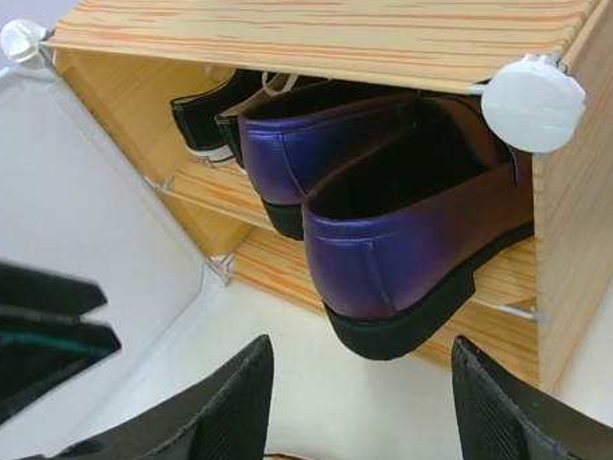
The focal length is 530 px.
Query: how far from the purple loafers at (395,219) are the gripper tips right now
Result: 13.7cm
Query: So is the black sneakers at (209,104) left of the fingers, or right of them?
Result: left
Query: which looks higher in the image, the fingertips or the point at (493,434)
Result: the fingertips
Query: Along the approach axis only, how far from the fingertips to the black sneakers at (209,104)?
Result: 35.4cm
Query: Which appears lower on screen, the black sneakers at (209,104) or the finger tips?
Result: the finger tips
